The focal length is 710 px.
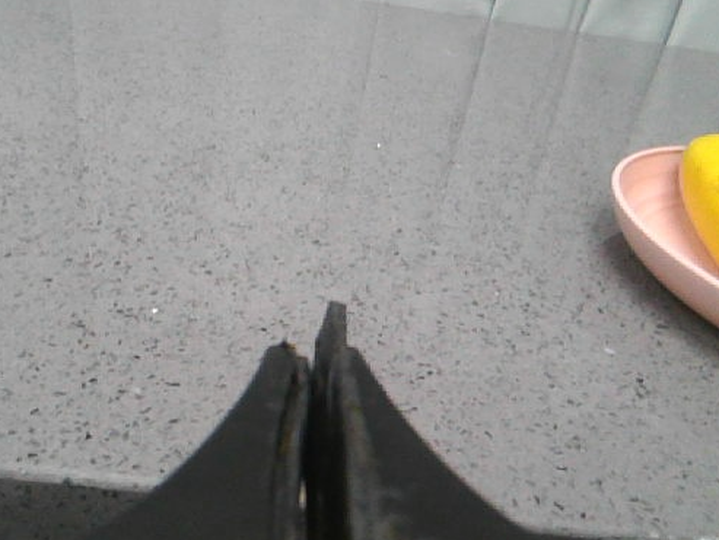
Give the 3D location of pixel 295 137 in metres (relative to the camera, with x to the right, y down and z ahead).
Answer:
(-0.035, -0.072, 0.387)

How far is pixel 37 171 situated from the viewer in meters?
0.307

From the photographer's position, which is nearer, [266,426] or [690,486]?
[266,426]

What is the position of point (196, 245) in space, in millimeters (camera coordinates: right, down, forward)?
(-64, -9, 276)

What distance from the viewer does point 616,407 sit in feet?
0.776

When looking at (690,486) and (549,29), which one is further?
(549,29)

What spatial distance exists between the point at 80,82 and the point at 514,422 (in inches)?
12.52

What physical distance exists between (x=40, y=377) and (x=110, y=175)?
134 mm

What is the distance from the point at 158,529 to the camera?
65 mm

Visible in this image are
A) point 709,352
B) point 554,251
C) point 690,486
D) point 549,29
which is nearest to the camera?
point 690,486

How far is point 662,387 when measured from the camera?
25.0 cm

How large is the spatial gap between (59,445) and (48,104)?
24.6cm

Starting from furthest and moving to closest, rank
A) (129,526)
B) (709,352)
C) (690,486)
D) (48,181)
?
1. (48,181)
2. (709,352)
3. (690,486)
4. (129,526)

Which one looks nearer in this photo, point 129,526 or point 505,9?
point 129,526

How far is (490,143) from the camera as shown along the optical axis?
1.397ft

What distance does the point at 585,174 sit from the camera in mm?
408

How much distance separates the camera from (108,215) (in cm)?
28.4

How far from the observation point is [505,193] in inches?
14.44

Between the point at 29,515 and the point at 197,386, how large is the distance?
0.178 ft

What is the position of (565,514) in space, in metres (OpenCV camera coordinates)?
(0.054, 0.064, 0.195)

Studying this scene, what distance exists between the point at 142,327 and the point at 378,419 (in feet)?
0.502

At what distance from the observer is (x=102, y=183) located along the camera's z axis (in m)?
0.307
